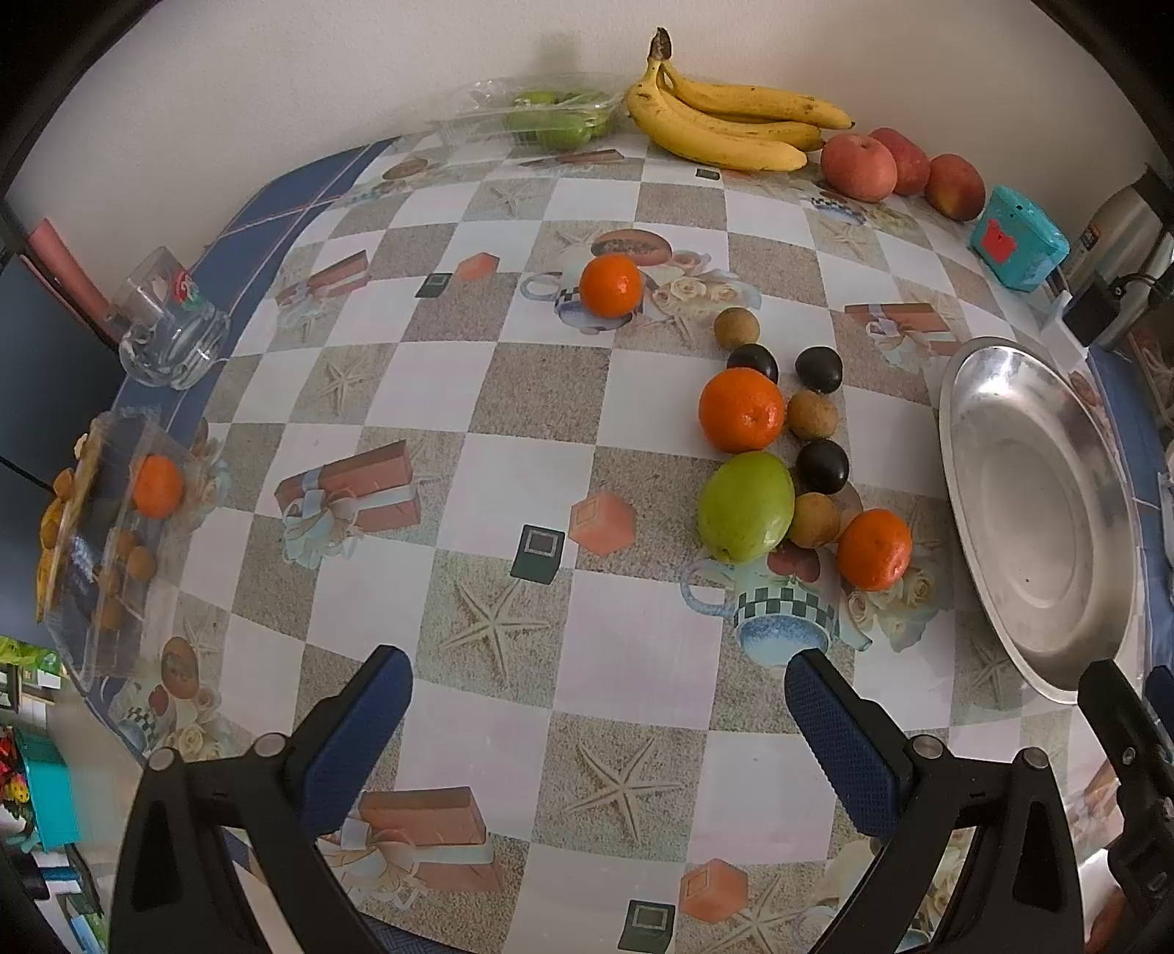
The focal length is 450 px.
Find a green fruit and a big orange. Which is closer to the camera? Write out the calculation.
Green fruit: at (748, 501), depth ≈ 16.9 cm
Big orange: at (609, 282), depth ≈ 21.6 cm
Compare the depths: 16.9 < 21.6
Closer to the camera: green fruit
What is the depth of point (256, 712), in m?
0.179
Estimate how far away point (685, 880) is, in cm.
14.7
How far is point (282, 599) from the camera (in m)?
0.200
